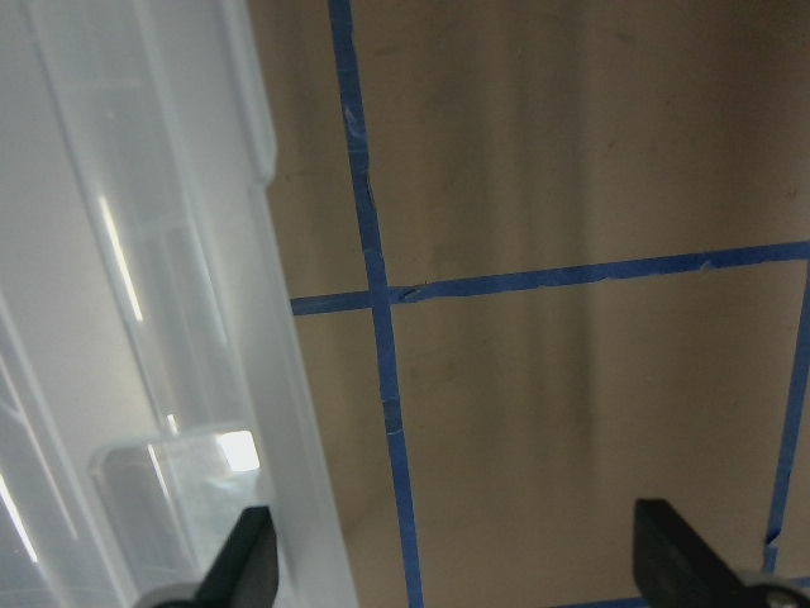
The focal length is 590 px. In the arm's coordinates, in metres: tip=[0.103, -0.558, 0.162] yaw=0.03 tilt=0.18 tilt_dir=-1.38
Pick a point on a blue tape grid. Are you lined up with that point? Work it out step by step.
Blue tape grid: at (381, 297)
Spot straight below the gripper: (419, 321)
Error right in the image ≈ -0.021 m
Error up in the image ≈ 0.015 m
Image right, in the arm's axes = (cos(yaw), sin(yaw)) = (cos(0.03), sin(0.03)) = (1.000, 0.030)
Image up, in the arm's axes = (-sin(yaw), cos(yaw)) = (-0.030, 1.000)
Move = error right × image right + error up × image up = -0.021 × (1.000, 0.030) + 0.015 × (-0.030, 1.000) = (-0.021, 0.014) m
Target = tip + move = (0.103, -0.558) + (-0.021, 0.014) = (0.082, -0.544) m
Length of the move = √((-0.021)² + 0.014²) = 0.025 m
Lined up (within 0.02 m)? 0.025 ≥ 0.02, so no
